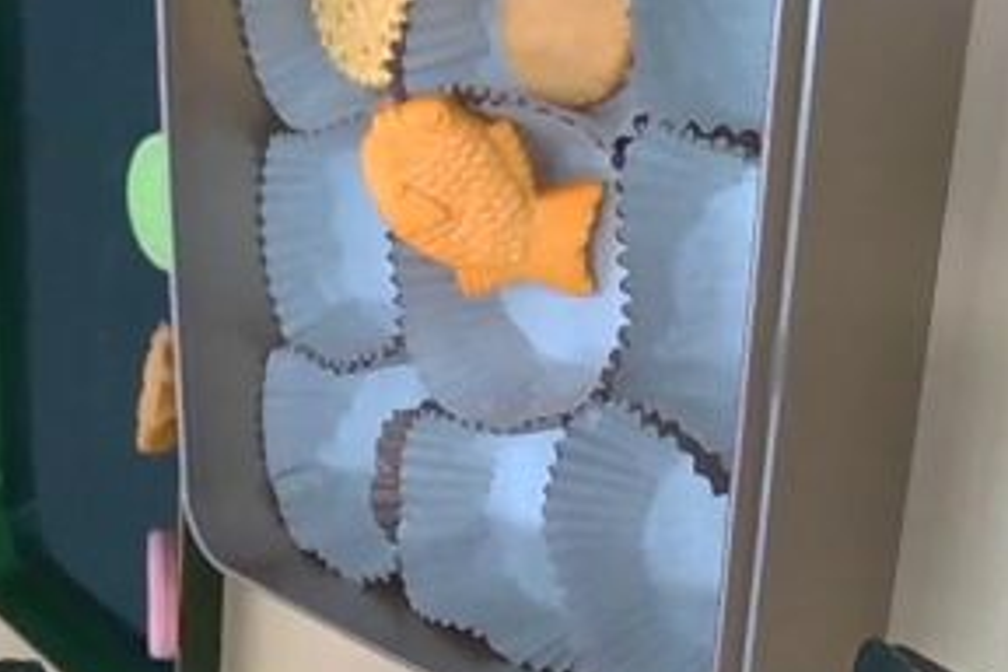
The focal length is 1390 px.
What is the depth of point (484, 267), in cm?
32.0
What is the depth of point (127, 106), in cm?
46.2
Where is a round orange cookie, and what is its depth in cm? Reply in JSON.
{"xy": [565, 12], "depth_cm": 30.0}
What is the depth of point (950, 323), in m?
0.270
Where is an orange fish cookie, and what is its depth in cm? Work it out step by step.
Pixel: (446, 169)
Edges: (373, 127), (594, 281)
Apparent span = √((594 - 373)² + (281 - 127)²) = 269 px
Real span ≈ 6.1 cm
Distance = focal length · real span / apparent span = 1390 · 6.1 / 269 = 31.5 cm
